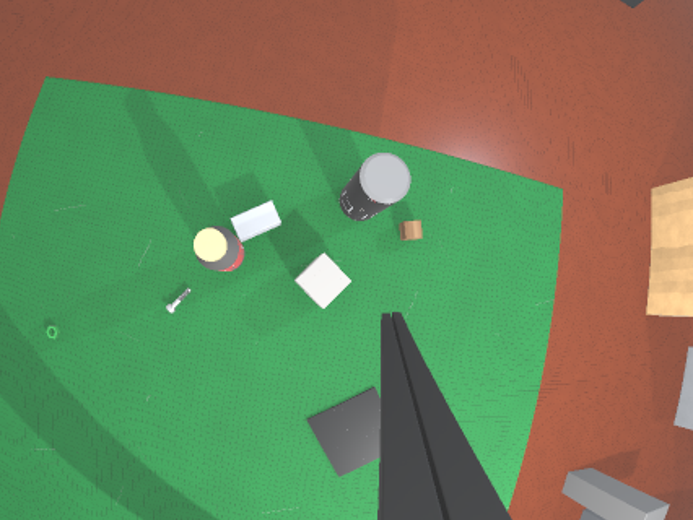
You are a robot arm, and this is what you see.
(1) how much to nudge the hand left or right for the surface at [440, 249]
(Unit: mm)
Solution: About 115 mm to the right.
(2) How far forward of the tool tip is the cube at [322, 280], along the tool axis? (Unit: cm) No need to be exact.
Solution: Something like 30 cm.
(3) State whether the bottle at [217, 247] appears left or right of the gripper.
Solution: Pretty sure it's left.
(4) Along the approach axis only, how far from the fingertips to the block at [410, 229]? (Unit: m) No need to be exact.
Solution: Something like 0.37 m.
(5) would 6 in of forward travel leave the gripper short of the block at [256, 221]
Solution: Yes
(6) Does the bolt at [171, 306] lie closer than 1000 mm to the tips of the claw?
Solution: Yes
